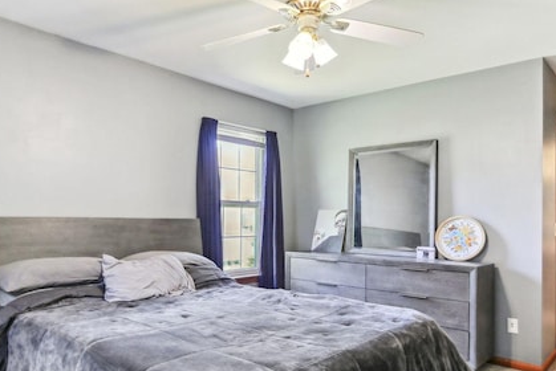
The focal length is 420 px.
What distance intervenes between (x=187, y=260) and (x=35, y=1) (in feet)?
6.72

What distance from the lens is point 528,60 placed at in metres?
3.84

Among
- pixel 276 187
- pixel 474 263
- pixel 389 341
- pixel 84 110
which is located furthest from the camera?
pixel 276 187

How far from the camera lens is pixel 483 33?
3266 mm

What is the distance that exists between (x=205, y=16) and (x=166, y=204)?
5.55ft

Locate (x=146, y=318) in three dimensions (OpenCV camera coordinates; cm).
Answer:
(-70, 71, 216)

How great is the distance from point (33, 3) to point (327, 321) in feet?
8.56

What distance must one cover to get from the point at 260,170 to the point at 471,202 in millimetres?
2177

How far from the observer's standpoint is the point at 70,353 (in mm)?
1732

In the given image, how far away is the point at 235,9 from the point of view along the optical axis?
2748 mm

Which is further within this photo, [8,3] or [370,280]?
[370,280]

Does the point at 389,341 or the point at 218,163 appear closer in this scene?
the point at 389,341

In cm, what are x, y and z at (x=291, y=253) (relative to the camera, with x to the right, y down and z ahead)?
(13, 75, 462)

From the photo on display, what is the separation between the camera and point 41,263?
252 centimetres

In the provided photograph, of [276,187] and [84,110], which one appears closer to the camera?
[84,110]

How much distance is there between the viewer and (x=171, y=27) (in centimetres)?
299

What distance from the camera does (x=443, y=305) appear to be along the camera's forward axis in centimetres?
361

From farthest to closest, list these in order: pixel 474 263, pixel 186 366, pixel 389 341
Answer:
pixel 474 263, pixel 389 341, pixel 186 366

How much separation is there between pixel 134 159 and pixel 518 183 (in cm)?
328

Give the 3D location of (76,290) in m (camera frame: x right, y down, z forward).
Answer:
(-1.26, 0.66, 2.49)

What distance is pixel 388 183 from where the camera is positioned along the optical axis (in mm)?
4550

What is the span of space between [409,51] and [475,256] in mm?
1890

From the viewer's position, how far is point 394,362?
1.90 m
